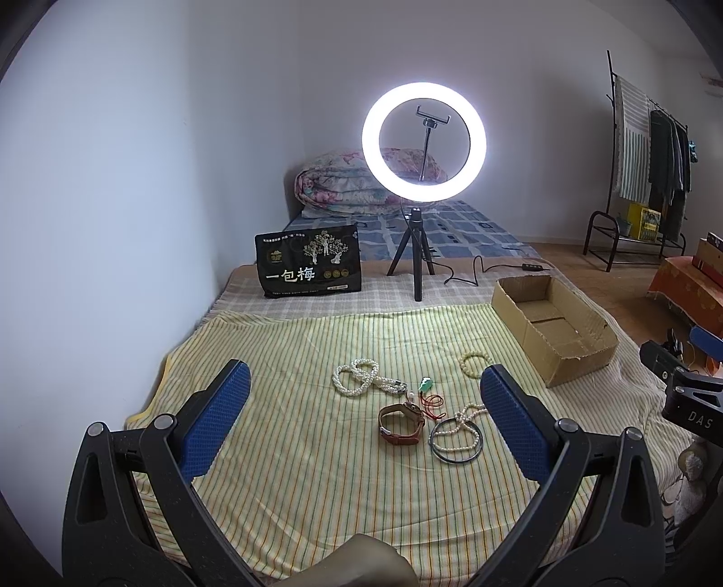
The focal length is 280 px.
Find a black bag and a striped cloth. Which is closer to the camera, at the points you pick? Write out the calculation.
Black bag: at (308, 259), depth ≈ 61.9 cm
Striped cloth: at (280, 451), depth ≈ 29.3 cm
Compare the depths: 29.3 < 61.9
Answer: striped cloth
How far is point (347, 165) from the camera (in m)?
1.212
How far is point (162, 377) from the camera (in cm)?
39.2
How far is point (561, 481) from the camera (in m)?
0.041
